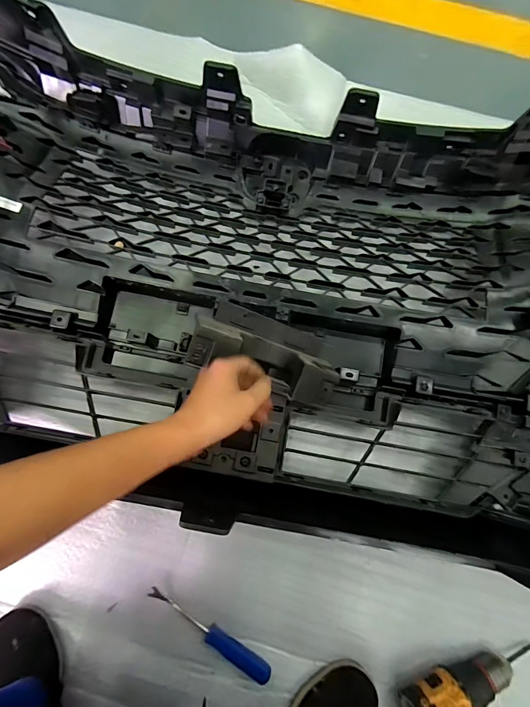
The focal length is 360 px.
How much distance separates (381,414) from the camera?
53.2 cm

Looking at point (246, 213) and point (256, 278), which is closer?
point (256, 278)

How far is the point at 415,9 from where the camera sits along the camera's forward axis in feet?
2.812

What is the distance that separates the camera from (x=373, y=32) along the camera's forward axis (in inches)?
35.60

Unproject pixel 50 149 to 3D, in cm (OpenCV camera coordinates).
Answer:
(-35.0, -33.4, 58.8)

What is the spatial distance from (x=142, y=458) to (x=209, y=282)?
29.6 cm

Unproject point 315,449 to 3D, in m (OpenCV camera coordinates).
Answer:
(0.081, 0.153, 0.571)

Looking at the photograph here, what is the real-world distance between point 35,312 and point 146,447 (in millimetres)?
311

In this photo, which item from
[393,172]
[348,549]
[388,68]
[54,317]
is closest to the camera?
[54,317]

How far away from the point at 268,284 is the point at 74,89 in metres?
0.461

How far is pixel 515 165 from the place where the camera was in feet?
1.922

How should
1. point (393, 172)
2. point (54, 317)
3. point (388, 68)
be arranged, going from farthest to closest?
point (388, 68) → point (393, 172) → point (54, 317)

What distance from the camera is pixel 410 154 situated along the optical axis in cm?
60.6

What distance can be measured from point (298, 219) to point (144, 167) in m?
0.285

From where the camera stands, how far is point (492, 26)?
81.8 cm

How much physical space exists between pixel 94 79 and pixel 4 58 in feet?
0.453

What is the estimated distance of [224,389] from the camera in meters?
0.380

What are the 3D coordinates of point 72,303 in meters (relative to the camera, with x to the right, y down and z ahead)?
(-0.279, -0.072, 0.523)

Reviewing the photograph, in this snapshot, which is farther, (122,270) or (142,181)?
(142,181)

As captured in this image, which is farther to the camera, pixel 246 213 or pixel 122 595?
pixel 246 213

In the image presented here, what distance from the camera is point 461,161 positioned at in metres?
0.600

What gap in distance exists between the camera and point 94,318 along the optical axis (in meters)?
0.531

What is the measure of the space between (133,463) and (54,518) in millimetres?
72
